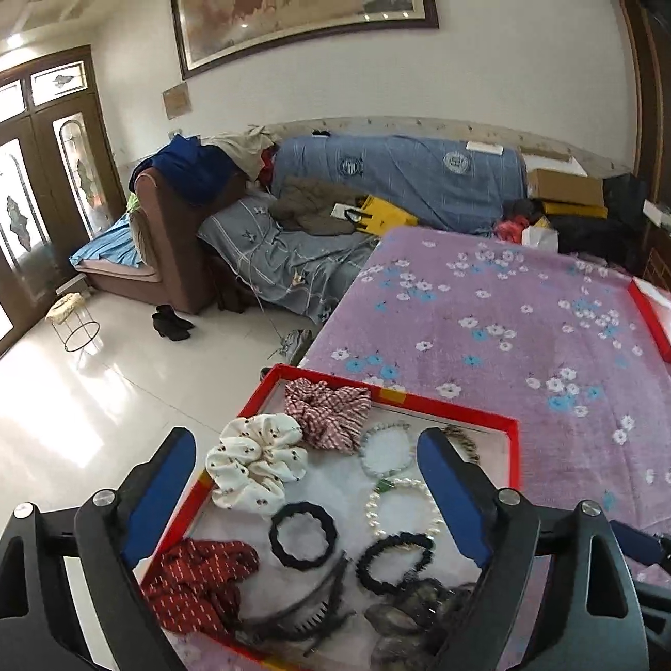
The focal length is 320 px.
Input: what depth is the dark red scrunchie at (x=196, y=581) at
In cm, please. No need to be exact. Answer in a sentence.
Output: The camera sees the dark red scrunchie at (x=196, y=581) at a depth of 16 centimeters.
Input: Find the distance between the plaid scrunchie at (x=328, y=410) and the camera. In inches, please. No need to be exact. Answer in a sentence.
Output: From the lens, the plaid scrunchie at (x=328, y=410) is about 11 inches away.
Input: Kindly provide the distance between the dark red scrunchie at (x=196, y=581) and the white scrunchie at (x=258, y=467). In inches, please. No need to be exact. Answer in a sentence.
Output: The 3D distance between the dark red scrunchie at (x=196, y=581) and the white scrunchie at (x=258, y=467) comes to 4 inches.
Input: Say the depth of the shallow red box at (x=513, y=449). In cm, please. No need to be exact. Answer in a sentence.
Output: Relative to the camera, the shallow red box at (x=513, y=449) sits at a depth of 24 centimeters.
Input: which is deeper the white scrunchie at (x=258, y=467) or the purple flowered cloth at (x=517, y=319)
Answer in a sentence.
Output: Comparing the purple flowered cloth at (x=517, y=319) and the white scrunchie at (x=258, y=467), the more distant object is the purple flowered cloth.
